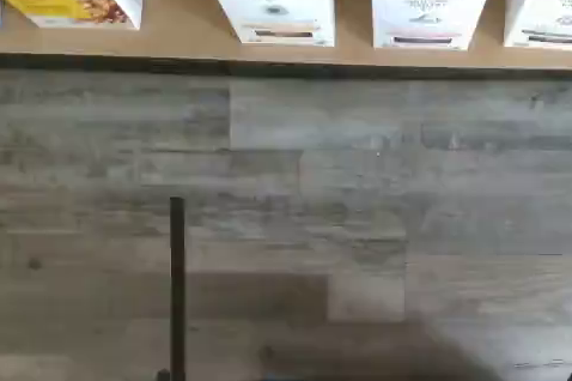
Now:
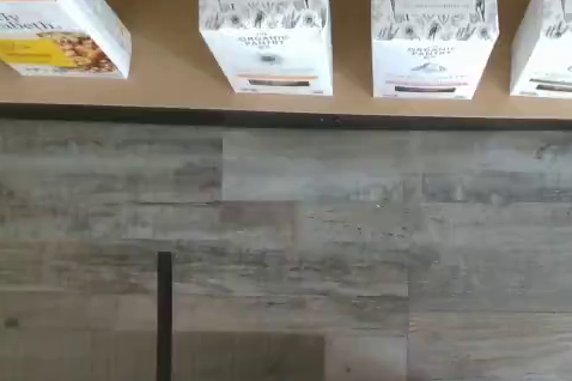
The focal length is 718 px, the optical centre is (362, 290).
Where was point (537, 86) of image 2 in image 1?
[529, 38]
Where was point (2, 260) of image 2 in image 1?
[24, 205]
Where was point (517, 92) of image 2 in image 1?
[510, 44]
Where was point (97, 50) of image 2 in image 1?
[112, 3]
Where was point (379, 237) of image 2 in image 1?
[379, 184]
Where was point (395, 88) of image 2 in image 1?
[394, 38]
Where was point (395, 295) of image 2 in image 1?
[394, 238]
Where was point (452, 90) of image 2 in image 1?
[449, 41]
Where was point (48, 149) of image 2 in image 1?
[64, 98]
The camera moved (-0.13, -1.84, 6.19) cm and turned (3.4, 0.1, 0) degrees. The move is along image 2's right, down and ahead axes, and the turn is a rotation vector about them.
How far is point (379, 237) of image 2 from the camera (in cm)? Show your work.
Match in image 1: (379, 184)
Lens distortion: small
With the camera's turn undone = (379, 184) rotated by (-3.4, -0.1, 0) degrees = (378, 227)
Parallax in y = 227 - 237 = -10 px
Pixels from centre = 227 - 290 = -63 px
Depth = (focal length · move down - pixels from centre · move ahead) / parallax = (718 · (-1.84) - (-63) · 6.19) / (-10) = (-1321.12 - (-389.97)) / (-10) = -931.15 / (-10) = 93.1 cm
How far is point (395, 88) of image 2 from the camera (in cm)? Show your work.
Match in image 1: (394, 38)
Lens distortion: small
With the camera's turn undone = (394, 38) rotated by (-3.4, -0.1, 0) degrees = (392, 85)
Parallax in x = 392 - 395 = -3 px, too small to triangulate
Estimated depth ≈ 83.6 cm
